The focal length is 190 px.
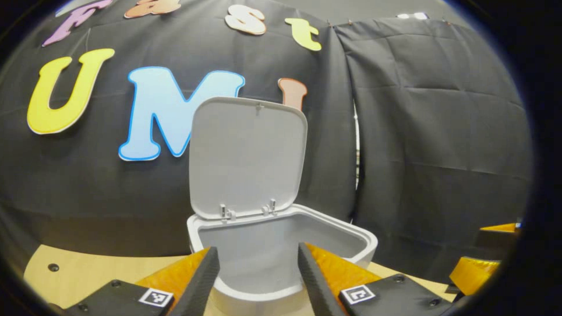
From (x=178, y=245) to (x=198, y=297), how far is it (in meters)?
0.591

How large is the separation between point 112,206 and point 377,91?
4.372ft

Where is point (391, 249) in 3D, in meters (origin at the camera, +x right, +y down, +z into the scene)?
(0.635, 0.548, 0.774)

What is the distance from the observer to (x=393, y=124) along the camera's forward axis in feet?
2.771

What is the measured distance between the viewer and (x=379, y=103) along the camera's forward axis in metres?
0.904

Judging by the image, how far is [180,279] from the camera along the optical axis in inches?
2.81

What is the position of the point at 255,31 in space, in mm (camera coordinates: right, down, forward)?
(-86, -666, 663)

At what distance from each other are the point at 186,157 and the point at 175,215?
221 millimetres

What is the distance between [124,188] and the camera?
394 millimetres

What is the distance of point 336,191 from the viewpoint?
943 millimetres

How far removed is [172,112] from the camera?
481 millimetres

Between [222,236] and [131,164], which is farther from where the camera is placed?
[131,164]

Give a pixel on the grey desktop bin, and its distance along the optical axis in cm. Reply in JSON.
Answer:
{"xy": [343, 242], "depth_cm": 25.8}

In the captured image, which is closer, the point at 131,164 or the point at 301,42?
the point at 131,164

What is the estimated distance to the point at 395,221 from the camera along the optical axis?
30.58 inches

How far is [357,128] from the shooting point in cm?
102.0

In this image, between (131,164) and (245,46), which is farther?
(245,46)

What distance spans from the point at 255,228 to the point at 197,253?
0.721 feet
